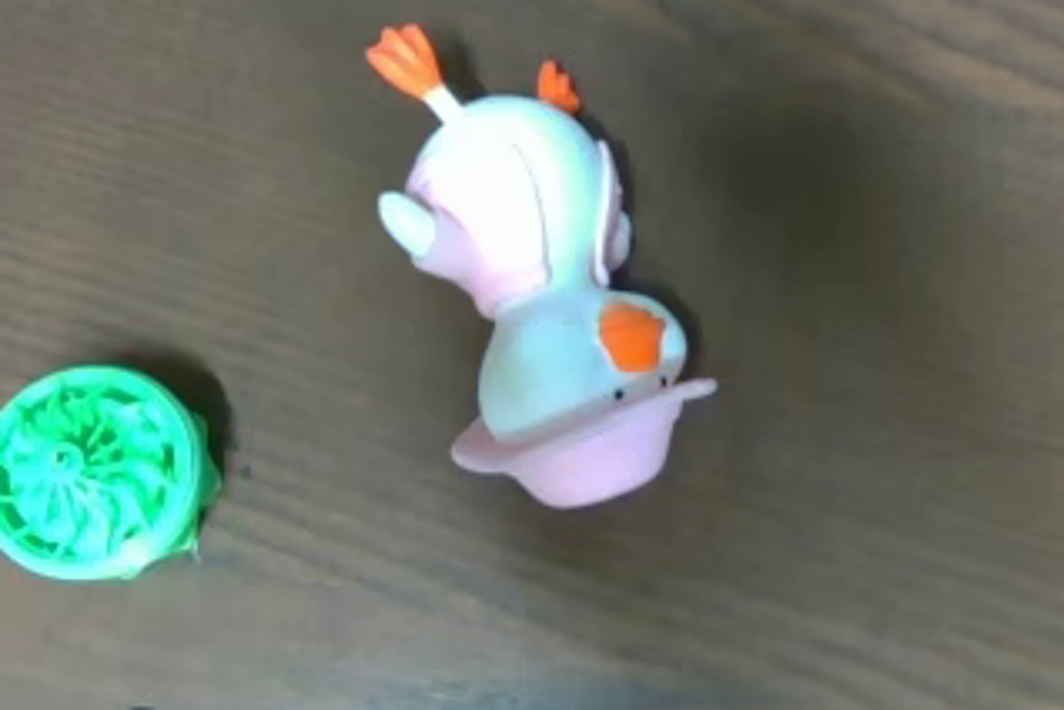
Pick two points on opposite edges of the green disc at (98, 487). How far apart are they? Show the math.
Physical size ≈ 5.1 cm
Opposite edges: (98, 366), (98, 577)
Size in the image = 577 - 366 = 211 px
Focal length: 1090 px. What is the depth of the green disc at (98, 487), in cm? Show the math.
Distance = focal length * physical size / size in the image = 1090 * 5.1 / 211 = 26.3 cm
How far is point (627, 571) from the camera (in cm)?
29.2
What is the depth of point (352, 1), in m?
0.322
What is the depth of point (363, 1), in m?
0.323
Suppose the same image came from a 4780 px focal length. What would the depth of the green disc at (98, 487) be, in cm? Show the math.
Distance = focal length * physical size / size in the image = 4780 * 5.1 / 211 = 115.5 cm
